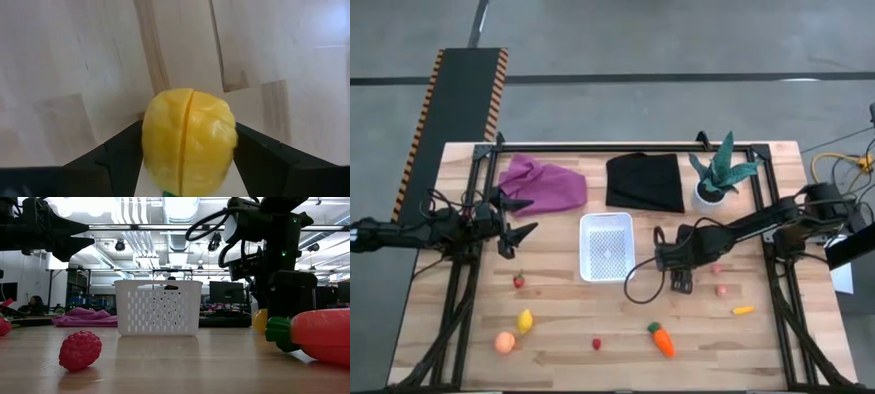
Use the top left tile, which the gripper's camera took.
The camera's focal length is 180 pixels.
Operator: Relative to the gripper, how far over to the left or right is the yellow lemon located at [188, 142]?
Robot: 0.4 cm to the left.
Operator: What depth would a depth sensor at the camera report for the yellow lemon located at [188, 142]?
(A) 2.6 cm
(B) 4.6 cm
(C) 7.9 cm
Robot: C
